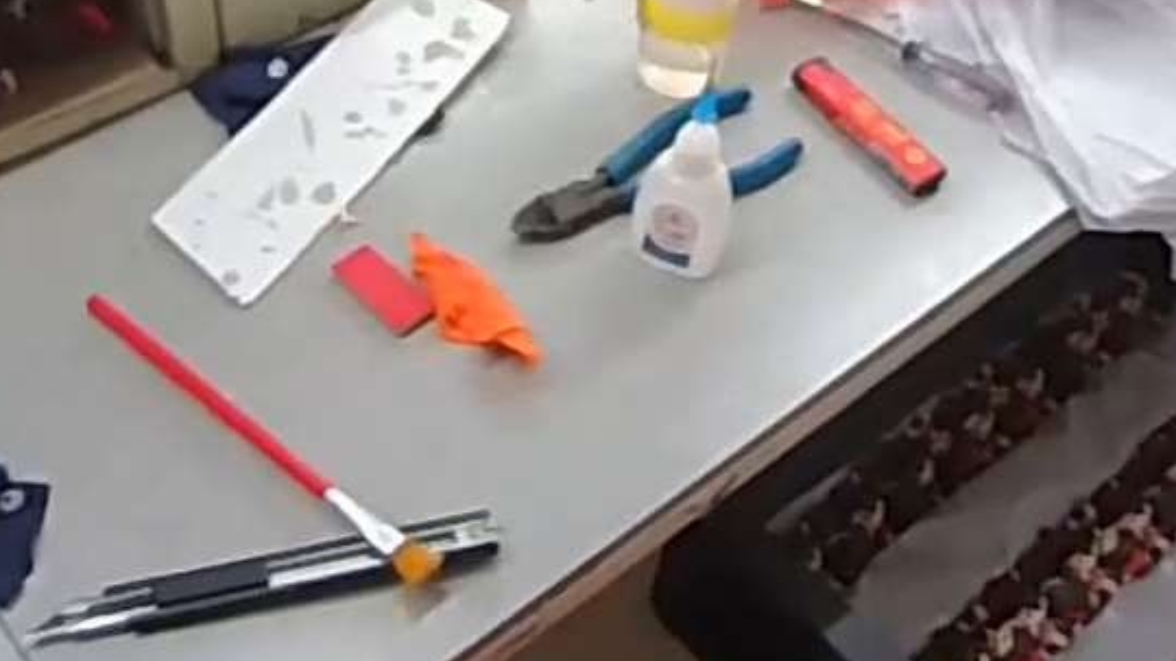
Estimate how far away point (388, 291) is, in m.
0.505
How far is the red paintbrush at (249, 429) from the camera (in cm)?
46.3
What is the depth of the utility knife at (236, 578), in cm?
43.4
